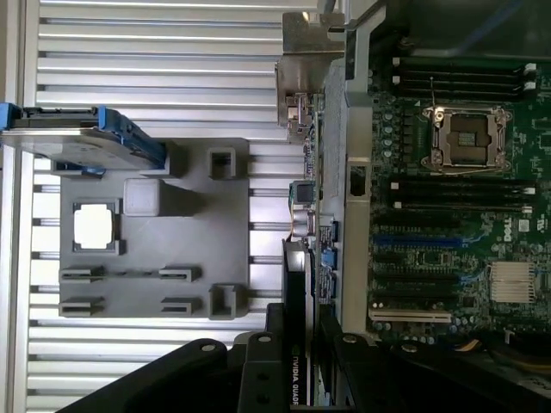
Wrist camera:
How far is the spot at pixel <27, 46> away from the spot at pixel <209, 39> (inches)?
Roughly 8.4 inches
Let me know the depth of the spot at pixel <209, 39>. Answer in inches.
Roughly 15.4 inches
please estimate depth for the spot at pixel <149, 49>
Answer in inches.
Roughly 15.4 inches
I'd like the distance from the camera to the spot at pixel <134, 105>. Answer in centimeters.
Roughly 39.1 centimeters
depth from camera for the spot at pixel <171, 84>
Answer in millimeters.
Roughly 391 millimeters
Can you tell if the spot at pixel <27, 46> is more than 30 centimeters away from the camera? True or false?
True
